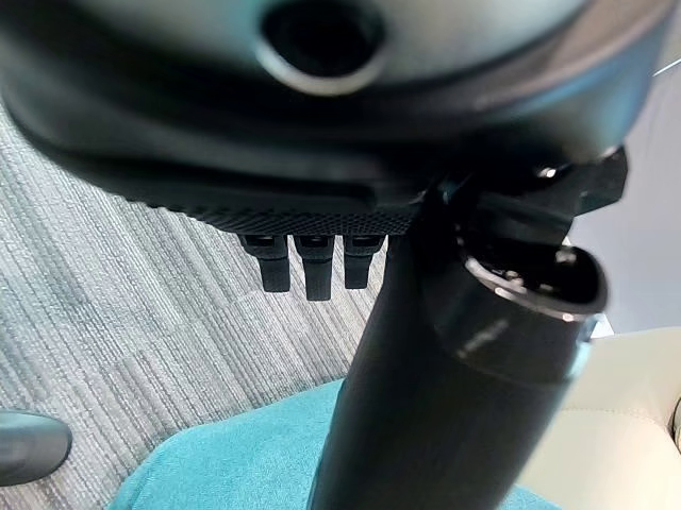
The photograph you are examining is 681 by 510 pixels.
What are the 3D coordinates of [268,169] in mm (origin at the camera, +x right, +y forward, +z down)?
(-16, 58, -18)

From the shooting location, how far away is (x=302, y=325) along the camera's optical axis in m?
0.531

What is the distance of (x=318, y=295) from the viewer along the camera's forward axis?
0.493 feet

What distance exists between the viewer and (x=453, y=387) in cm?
6.3

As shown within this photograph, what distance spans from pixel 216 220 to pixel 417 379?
58mm

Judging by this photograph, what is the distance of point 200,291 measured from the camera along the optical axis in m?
0.453

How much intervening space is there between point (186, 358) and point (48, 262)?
18.9 cm

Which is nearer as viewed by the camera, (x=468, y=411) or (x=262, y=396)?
(x=468, y=411)

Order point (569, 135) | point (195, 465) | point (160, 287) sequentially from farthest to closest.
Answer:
point (160, 287), point (195, 465), point (569, 135)

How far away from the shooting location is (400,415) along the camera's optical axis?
0.230 ft

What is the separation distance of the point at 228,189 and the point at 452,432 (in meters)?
0.066

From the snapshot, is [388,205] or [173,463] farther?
[173,463]

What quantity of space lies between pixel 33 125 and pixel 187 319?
433 mm

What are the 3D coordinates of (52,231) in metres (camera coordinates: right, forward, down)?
(-0.355, 0.376, -0.043)

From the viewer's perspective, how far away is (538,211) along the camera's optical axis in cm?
5.9

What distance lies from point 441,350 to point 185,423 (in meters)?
0.458

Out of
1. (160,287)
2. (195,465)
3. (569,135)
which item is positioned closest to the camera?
(569,135)

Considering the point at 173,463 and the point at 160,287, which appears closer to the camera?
the point at 173,463

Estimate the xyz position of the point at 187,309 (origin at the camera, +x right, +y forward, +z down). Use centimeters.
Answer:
(-22.9, 43.9, 5.7)

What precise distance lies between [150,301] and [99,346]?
0.237 ft

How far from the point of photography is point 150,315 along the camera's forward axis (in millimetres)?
414

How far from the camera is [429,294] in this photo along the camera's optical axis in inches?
2.48

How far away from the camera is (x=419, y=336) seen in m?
0.064
